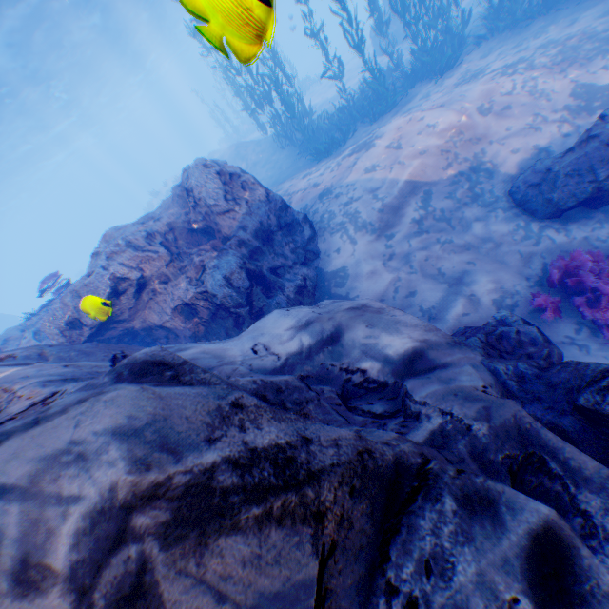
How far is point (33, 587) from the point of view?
3.36 ft

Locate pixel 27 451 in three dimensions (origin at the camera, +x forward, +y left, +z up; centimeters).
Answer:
(120, 109, -58)

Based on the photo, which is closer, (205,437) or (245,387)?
(205,437)

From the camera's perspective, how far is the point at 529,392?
3.06 meters

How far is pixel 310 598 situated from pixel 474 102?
10.2 m

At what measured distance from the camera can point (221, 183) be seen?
7047 millimetres

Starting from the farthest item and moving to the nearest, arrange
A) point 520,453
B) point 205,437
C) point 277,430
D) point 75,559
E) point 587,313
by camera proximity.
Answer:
point 587,313, point 520,453, point 277,430, point 205,437, point 75,559

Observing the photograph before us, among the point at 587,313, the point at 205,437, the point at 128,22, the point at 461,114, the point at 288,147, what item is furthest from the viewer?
the point at 128,22

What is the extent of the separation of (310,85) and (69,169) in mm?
56529

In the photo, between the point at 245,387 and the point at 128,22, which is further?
the point at 128,22

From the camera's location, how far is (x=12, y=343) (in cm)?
859

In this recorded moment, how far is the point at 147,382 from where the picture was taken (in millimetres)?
1715

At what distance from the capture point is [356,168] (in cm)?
843

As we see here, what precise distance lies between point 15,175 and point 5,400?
5132 cm

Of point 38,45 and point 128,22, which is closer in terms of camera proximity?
point 38,45

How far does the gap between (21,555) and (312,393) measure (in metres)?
2.12

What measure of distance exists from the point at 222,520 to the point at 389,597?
931 mm

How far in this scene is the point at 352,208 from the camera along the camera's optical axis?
24.6 ft

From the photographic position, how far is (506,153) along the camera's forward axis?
7008 mm

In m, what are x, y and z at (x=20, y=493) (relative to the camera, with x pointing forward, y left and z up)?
(1.12, 1.05, -0.70)

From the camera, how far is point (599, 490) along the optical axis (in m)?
2.08

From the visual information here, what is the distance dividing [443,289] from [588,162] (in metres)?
3.16

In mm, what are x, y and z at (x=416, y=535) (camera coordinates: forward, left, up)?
(1499, -550, -1136)
